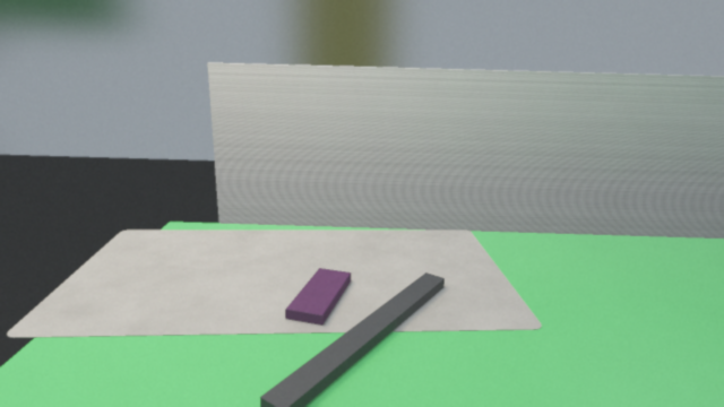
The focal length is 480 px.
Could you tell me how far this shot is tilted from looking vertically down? About 72°.
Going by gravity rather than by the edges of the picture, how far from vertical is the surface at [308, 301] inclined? About 90°.
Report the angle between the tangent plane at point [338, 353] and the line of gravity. About 90°.
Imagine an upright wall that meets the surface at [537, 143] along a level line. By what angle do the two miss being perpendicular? About 90°.
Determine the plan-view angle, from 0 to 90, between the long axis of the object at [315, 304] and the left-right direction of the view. About 75°.
